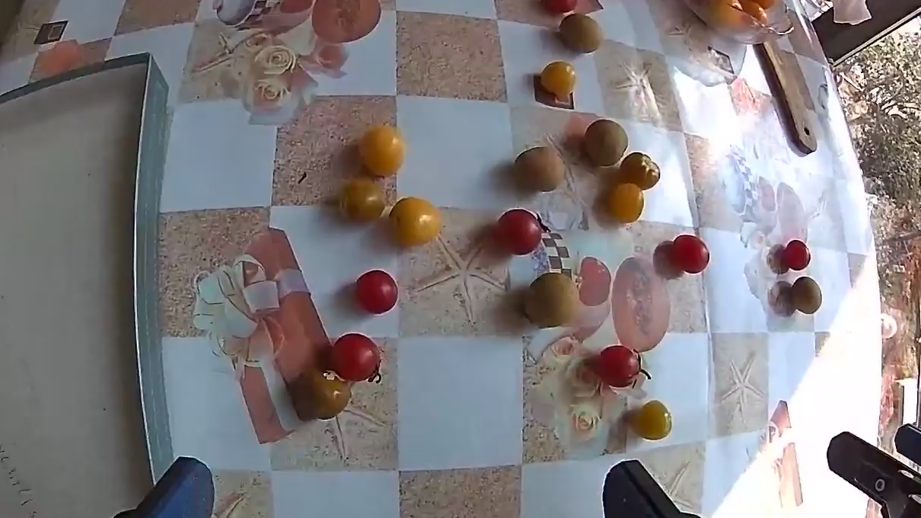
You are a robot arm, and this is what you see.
Which side of the image would the red tomato at pixel (352, 358) move toward on its way to the brown fruit at pixel (551, 299), the left or the right?

right

Would a 4.5 centimetres gap between the fingers be wide enough for the red tomato at pixel (352, 358)? (Y/N)

Y

